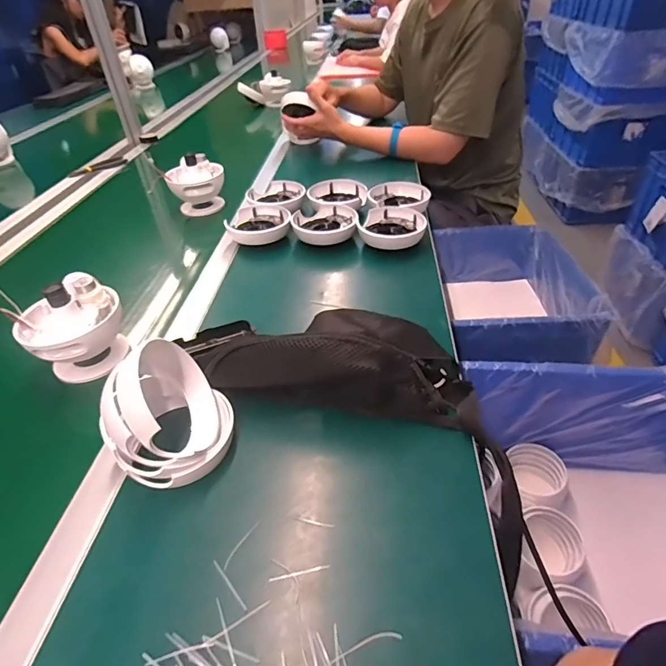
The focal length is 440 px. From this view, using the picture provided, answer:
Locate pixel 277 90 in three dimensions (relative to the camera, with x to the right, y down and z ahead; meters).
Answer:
(-0.217, -0.943, 1.699)

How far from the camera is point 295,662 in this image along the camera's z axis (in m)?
0.31

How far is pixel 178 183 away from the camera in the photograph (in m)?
0.91

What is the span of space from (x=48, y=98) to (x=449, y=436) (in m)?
2.58

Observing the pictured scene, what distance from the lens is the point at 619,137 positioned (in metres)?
2.12

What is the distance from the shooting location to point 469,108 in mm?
1005

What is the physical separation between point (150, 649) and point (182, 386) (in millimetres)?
236

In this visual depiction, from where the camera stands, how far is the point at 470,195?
47.81 inches

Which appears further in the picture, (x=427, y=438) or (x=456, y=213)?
(x=456, y=213)

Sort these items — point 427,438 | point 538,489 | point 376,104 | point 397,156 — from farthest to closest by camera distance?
point 376,104, point 397,156, point 538,489, point 427,438

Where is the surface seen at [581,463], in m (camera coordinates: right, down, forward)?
(0.489, 0.257, 0.857)

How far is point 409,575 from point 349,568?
0.159 feet

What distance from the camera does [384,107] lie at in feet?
4.53

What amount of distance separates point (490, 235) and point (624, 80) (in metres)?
1.46

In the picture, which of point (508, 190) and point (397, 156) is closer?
point (397, 156)

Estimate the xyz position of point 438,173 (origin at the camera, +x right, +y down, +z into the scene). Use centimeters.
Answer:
(29.5, -44.5, 121.6)

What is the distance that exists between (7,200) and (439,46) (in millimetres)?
1379

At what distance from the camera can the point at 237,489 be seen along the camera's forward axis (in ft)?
1.39

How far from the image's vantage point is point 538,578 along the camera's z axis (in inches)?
28.79

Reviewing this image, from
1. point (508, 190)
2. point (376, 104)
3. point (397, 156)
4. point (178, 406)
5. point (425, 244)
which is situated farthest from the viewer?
point (376, 104)

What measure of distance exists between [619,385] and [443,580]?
547 mm

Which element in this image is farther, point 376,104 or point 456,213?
point 376,104

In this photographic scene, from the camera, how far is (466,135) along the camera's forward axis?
104.0 centimetres
